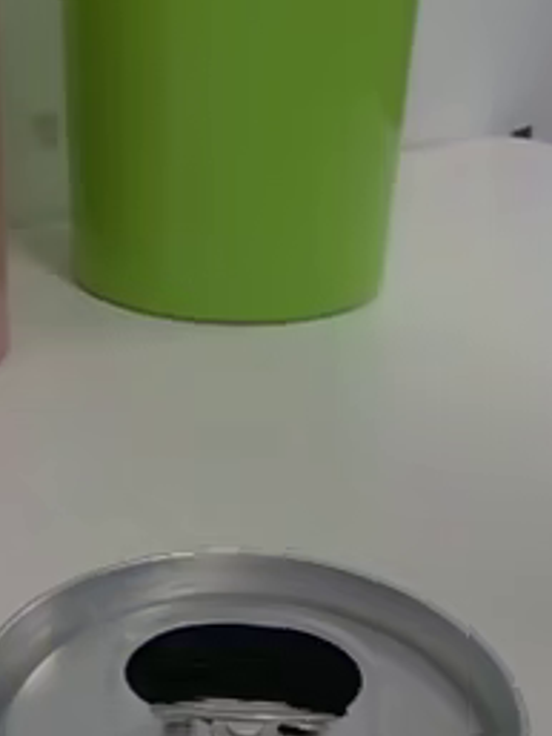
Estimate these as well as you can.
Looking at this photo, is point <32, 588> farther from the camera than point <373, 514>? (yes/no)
No.
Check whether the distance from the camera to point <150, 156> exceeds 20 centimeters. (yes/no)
Yes.
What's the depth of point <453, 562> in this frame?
32.3 centimeters.
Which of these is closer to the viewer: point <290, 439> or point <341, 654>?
Point <341, 654>.
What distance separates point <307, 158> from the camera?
48.0 centimeters.
